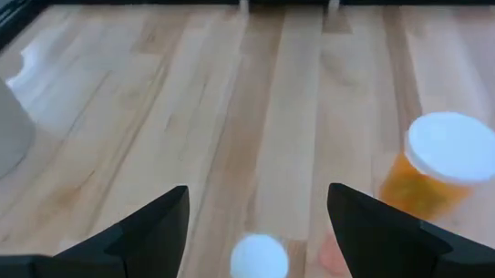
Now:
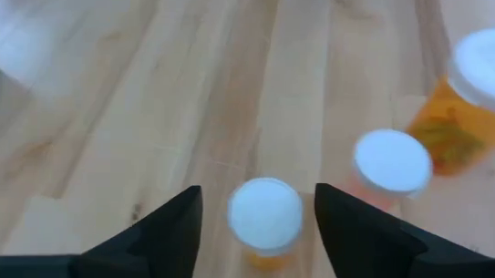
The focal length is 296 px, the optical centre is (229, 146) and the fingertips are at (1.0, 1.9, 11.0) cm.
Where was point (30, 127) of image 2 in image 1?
[61, 174]
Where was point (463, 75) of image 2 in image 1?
[414, 150]
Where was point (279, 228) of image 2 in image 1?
[271, 273]
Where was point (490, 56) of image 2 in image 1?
[436, 135]
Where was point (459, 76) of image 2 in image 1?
[412, 151]
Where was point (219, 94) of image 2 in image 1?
[223, 148]
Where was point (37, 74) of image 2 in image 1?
[67, 127]
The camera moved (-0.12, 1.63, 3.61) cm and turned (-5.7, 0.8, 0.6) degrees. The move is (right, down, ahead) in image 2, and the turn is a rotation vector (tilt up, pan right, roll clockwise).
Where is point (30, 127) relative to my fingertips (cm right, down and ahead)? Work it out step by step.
Same point in image 1: (61, 174)
Lens distortion: small
With the camera's turn undone = (61, 174) rotated by (5.7, -0.8, -0.6) degrees = (56, 146)
Shift in x = 56 − 30 = 26 px
Pixels from centre = 56 − 229 = -173 px
Depth = (focal length × move right − pixels from centre × move ahead) ÷ shift = (296 × (-0.12) − (-173) × 3.61) ÷ 26 = (-35.52 − (-624.53)) ÷ 26 = 589.01 ÷ 26 = 22.7 cm
Right of the camera ≈ -15.5 cm
Down from the camera ≈ -1.5 cm
Offset = (right, down, depth) − fingertips = (-15.5, -1.5, 22.7) − (1.0, 1.9, 11.0) = (-16.5, -3.4, 11.7) cm
If I closed now, would that point be between the fingertips? no
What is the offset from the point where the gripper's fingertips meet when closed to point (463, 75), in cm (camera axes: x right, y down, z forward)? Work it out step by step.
Same point in image 1: (414, 150)
Lens distortion: small
With the camera's turn undone = (414, 150) rotated by (5.7, -0.8, -0.6) degrees = (409, 119)
Shift in x = 409 − 463 = -54 px
Pixels from centre = 409 − 229 = 180 px
Depth = (focal length × move right − pixels from centre × move ahead) ÷ shift = (296 × (-0.12) − 180 × 3.61) ÷ (-54) = (-35.52 − 649.8) ÷ (-54) = -685.32 ÷ (-54) = 12.7 cm
Right of the camera ≈ 10.2 cm
Down from the camera ≈ -3.1 cm
Offset = (right, down, depth) − fingertips = (10.2, -3.1, 12.7) − (1.0, 1.9, 11.0) = (9.2, -5.0, 1.7) cm
If I closed now, would that point be between the fingertips? no
